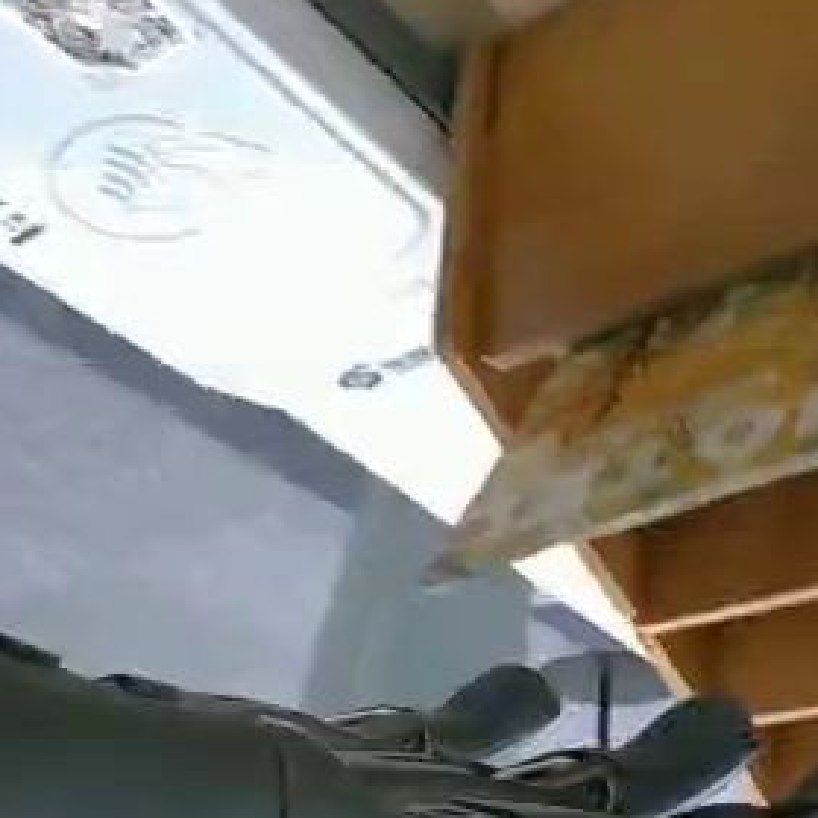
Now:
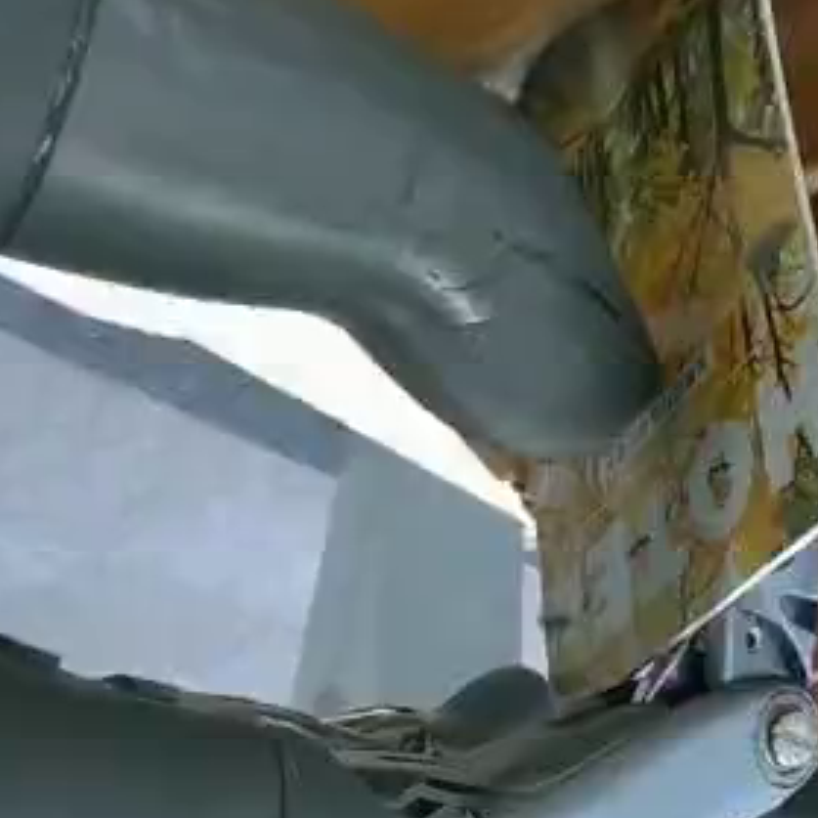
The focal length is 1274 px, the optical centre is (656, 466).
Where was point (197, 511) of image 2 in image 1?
[213, 532]
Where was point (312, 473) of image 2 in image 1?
[328, 508]
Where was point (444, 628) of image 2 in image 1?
[448, 674]
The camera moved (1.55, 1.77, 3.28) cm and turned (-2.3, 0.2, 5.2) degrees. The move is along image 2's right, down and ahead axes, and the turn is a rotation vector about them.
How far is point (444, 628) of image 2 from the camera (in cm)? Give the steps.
Same point in image 1: (448, 674)
Lens distortion: small
Without the rotation = (448, 674) rotated by (2.3, -0.2, -5.2) degrees = (462, 640)
Shift in x = 462 - 444 = 18 px
Pixels from centre = 462 - 656 = -194 px
Depth = (focal length · move right - pixels from centre · move ahead) / shift = (1274 · 1.55 - (-194) · 3.28) / 18 = (1974.7 - (-636.32)) / 18 = 2611.02 / 18 = 145.1 cm
